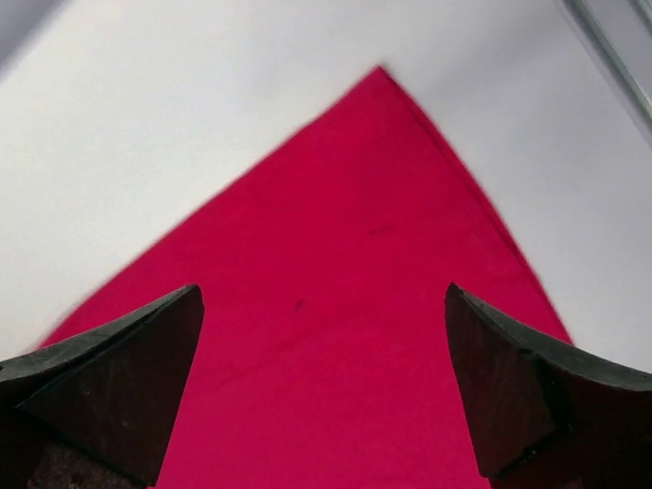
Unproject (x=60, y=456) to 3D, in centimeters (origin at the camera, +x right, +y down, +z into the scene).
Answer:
(-4.8, 3.8, 7.6)

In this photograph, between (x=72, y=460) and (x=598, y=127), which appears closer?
(x=72, y=460)

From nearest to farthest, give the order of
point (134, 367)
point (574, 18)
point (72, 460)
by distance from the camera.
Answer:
point (72, 460) < point (134, 367) < point (574, 18)

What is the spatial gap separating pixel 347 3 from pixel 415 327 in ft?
0.69

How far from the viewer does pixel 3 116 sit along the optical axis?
0.927 feet

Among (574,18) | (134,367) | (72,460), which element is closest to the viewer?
(72,460)

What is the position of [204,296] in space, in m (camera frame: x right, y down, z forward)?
(-0.085, 0.037, 0.299)

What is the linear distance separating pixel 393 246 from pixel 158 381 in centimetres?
18.8

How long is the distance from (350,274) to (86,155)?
7.61 inches

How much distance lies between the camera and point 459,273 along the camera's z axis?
280 mm

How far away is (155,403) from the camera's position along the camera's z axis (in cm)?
11.4

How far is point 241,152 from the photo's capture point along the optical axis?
273 mm

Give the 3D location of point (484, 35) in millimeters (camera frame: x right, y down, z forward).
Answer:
(92, -122, 242)

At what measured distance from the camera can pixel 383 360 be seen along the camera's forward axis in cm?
30.2

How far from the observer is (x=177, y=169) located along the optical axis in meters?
0.28

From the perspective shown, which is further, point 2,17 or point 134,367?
point 2,17

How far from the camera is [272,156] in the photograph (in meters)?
0.27

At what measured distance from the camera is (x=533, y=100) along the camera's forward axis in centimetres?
24.9

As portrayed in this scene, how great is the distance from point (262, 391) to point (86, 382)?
0.814ft

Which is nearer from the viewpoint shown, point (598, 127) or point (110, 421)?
point (110, 421)

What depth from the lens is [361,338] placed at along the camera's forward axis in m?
0.30

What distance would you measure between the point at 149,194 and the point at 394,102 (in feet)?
0.56

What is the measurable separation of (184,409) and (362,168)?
0.23 m
